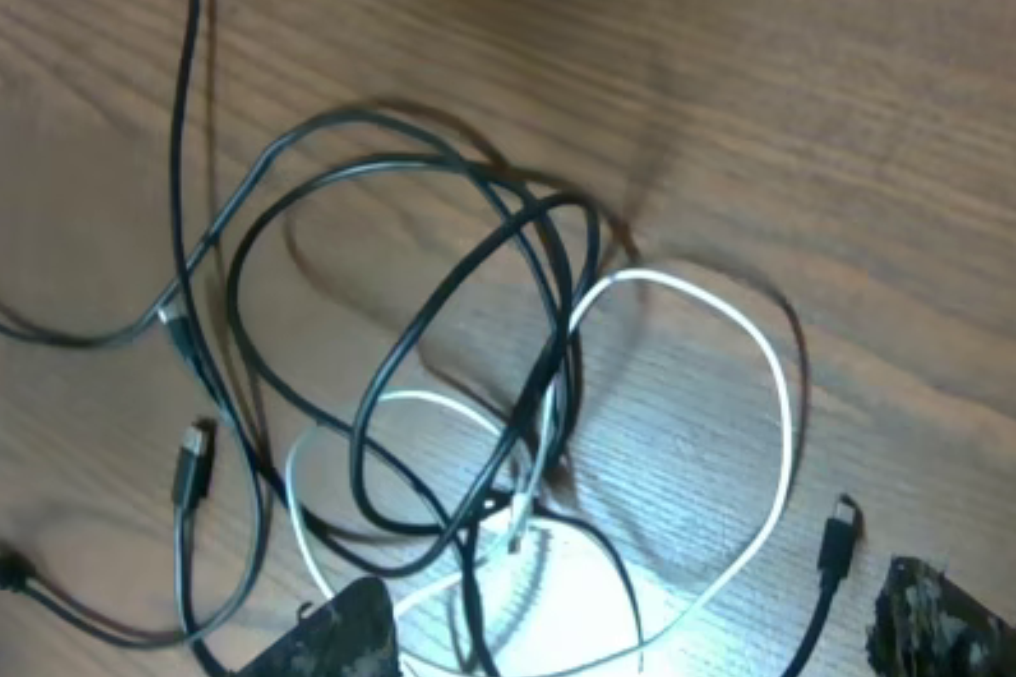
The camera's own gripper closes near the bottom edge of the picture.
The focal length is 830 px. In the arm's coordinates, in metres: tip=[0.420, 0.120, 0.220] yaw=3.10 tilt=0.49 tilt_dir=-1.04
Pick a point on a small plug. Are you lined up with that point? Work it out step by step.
Small plug: pixel (841, 535)
Spot straight below the gripper: (784, 432)
Error right in the picture ≈ 0.022 m
Error up in the picture ≈ -0.038 m
Picture right, in the arm's axes = (cos(yaw), sin(yaw)) = (cos(3.10), sin(3.10)) = (-0.999, 0.042)
Picture up, in the arm's axes = (-sin(yaw), cos(yaw)) = (-0.042, -0.999)
Move = error right × picture right + error up × picture up = 0.022 × (-0.999, 0.042) + (-0.038) × (-0.042, -0.999) = (-0.020, 0.039) m
Goal = tip + move = (0.420, 0.120) + (-0.020, 0.039) = (0.400, 0.159) m
Length of the move = √((-0.020)² + 0.039²) = 0.044 m
Lined up (within 0.02 m)? 0.044 ≥ 0.02, so no
